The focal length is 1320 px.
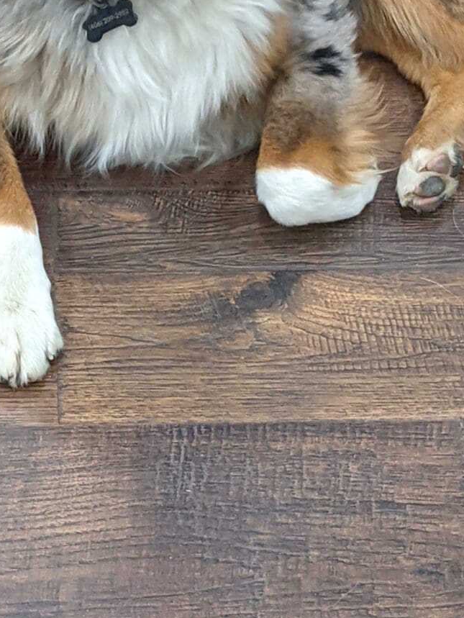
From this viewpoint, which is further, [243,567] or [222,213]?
[222,213]

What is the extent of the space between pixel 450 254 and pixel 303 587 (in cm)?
85

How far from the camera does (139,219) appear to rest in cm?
293

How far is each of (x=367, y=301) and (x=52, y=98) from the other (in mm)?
829

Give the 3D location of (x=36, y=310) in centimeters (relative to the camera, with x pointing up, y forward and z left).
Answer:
(0, 265, 39)

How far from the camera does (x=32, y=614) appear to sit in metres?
2.34

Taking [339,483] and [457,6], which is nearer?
[339,483]

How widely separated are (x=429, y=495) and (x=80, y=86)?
3.82 feet

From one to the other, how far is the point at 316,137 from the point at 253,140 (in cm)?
22

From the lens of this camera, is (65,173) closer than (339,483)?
No

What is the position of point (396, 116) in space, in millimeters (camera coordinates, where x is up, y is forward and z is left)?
(461, 3149, -395)

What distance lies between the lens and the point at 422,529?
246 centimetres

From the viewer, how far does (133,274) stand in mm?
2824

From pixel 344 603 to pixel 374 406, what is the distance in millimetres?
424

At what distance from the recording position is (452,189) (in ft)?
9.61

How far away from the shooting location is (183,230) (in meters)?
2.90

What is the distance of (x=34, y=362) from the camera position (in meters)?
2.60

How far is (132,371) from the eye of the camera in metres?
2.66

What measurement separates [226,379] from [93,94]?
28.7 inches

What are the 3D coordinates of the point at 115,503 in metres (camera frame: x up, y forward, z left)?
(-0.36, 2.47, 0.22)

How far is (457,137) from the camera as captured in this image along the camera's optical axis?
2.99m
